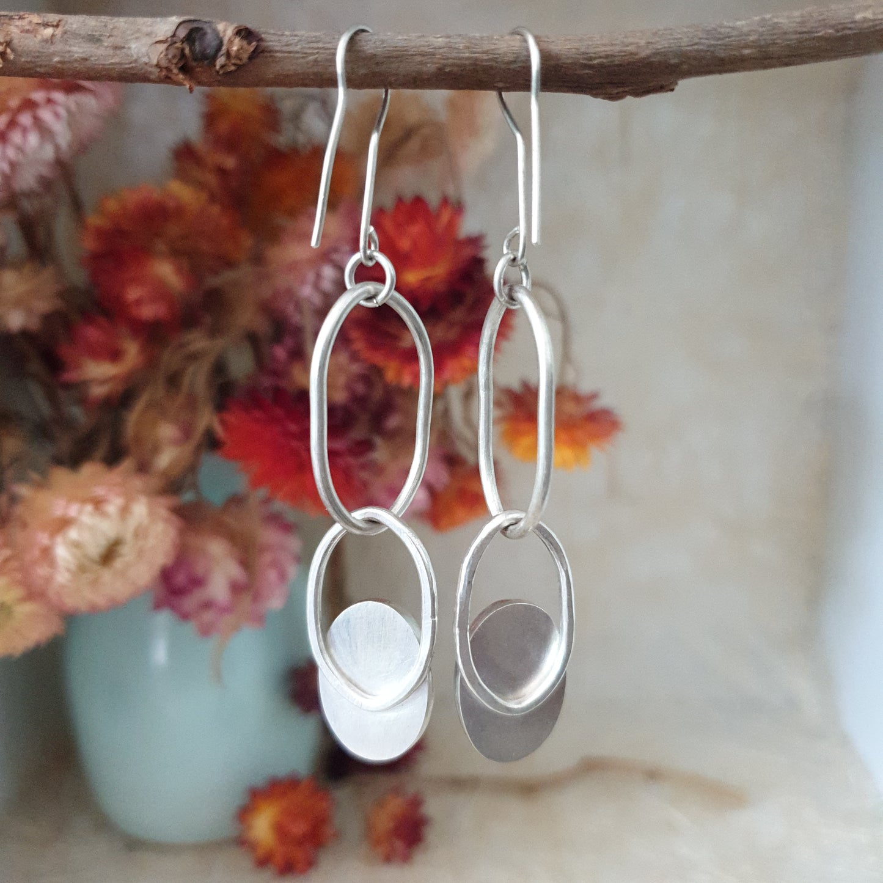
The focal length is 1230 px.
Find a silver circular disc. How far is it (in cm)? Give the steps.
Pixel: (509, 678)
Edges: (503, 761), (516, 602)
Size in the image = √((516 - 503)² + (761 - 602)²) = 160 px
True size ≈ 1.5 cm
Distance = focal length · true size / size in the image = 1230 · 1.5 / 160 = 11.5 cm
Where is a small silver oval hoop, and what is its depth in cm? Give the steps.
Pixel: (541, 410)
Edges: (517, 285), (518, 538)
Size in the image = √((518 - 517)² + (538 - 285)²) = 253 px
True size ≈ 2.2 cm
Distance = focal length · true size / size in the image = 1230 · 2.2 / 253 = 10.7 cm
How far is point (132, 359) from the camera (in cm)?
15.1
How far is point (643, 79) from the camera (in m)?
0.12
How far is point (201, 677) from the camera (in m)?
0.16
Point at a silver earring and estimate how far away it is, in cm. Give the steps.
Pixel: (370, 630)
Edges: (354, 31), (381, 762)
Size in the image = √((381 - 354)² + (762 - 31)²) = 731 px
True size ≈ 6.8 cm
Distance = focal length · true size / size in the image = 1230 · 6.8 / 731 = 11.4 cm
